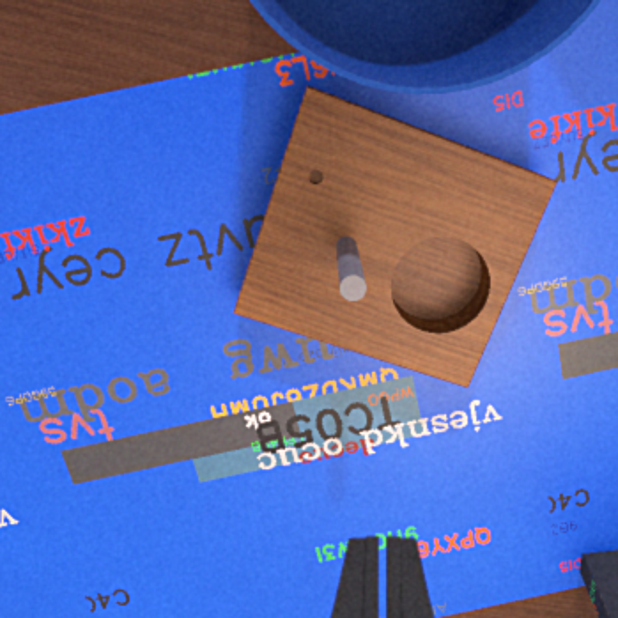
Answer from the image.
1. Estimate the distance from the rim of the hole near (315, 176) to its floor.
0.3 cm
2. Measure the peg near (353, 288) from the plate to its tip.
4.6 cm
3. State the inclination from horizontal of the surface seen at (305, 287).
0°
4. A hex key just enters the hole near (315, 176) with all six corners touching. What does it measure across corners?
0.4 cm
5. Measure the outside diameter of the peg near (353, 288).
0.7 cm
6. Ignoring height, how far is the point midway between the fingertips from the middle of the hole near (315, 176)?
3.5 cm
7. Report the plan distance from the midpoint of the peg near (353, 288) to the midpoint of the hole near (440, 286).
3.2 cm
